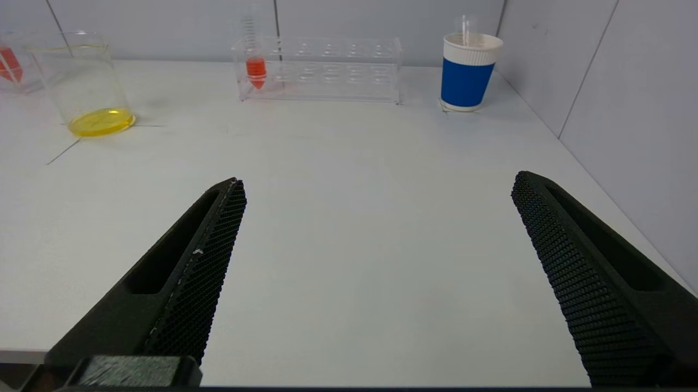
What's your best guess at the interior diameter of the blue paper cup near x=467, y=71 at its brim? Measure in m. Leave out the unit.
0.065
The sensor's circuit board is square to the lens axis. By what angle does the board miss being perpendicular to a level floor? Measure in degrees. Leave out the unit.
38
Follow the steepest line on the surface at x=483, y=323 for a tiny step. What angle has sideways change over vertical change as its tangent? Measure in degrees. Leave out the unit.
90
